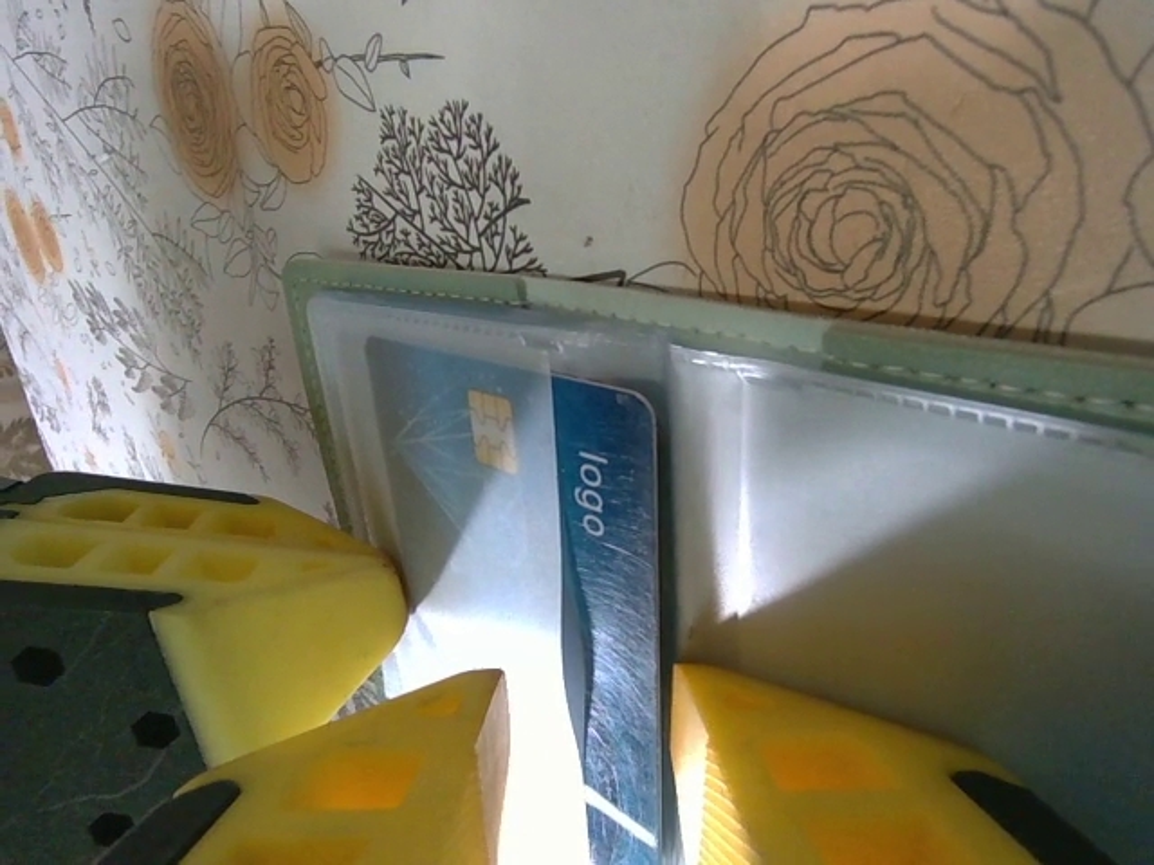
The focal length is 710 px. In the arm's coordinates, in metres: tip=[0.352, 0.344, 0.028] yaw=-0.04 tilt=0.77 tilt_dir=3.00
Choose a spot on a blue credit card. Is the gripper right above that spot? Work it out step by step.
Blue credit card: at (604, 523)
Where the gripper would land: (621, 676)
Offset right in the image ≈ -0.003 m
Offset up in the image ≈ 0.024 m
Image right, in the arm's axes = (cos(yaw), sin(yaw)) = (cos(-0.04), sin(-0.04)) = (0.999, -0.040)
Image up, in the arm's axes = (-sin(yaw), cos(yaw)) = (0.040, 0.999)
Move = offset right · image right + offset up · image up = -0.003 · (0.999, -0.040) + 0.024 · (0.040, 0.999) = (-0.002, 0.024) m
Target = tip + move = (0.352, 0.344) + (-0.002, 0.024) = (0.350, 0.368) m
Length of the move = √((-0.002)² + 0.024²) = 0.024 m
Lined up (within 0.02 m)? 0.024 ≥ 0.02, so no
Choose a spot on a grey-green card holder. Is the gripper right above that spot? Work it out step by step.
Grey-green card holder: at (725, 327)
Where the gripper would land: (621, 676)
Offset right in the image ≈ 0.011 m
Offset up in the image ≈ 0.050 m
Image right, in the arm's axes = (cos(yaw), sin(yaw)) = (cos(-0.04), sin(-0.04)) = (0.999, -0.040)
Image up, in the arm's axes = (-sin(yaw), cos(yaw)) = (0.040, 0.999)
Move = offset right · image right + offset up · image up = 0.011 · (0.999, -0.040) + 0.050 · (0.040, 0.999) = (0.013, 0.050) m
Target = tip + move = (0.352, 0.344) + (0.013, 0.050) = (0.365, 0.394) m
Length of the move = √(0.013² + 0.050²) = 0.052 m
Lined up (within 0.02 m)? 0.052 ≥ 0.02, so no
